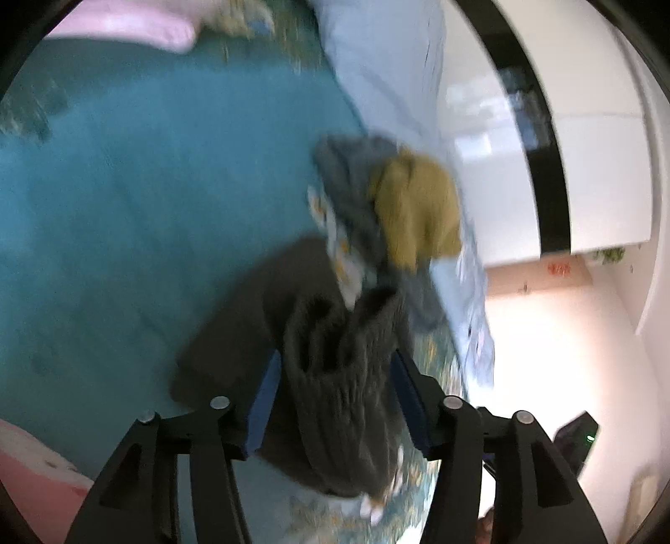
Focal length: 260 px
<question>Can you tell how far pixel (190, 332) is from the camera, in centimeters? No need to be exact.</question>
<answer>18</answer>
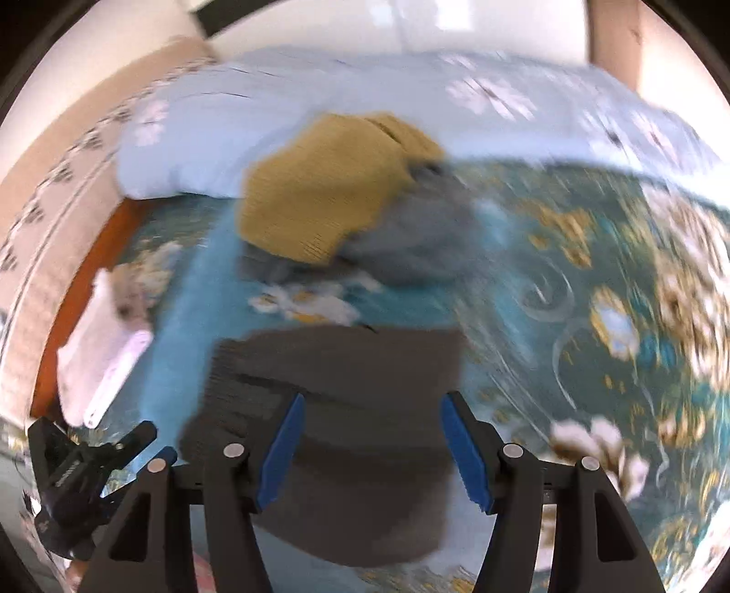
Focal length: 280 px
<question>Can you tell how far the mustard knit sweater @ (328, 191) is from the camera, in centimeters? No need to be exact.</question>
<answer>33</answer>
